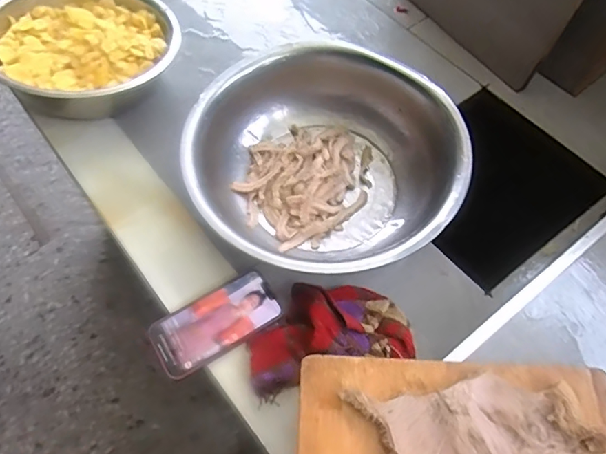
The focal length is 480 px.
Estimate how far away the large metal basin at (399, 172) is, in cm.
62.9
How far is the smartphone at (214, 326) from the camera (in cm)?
55.8
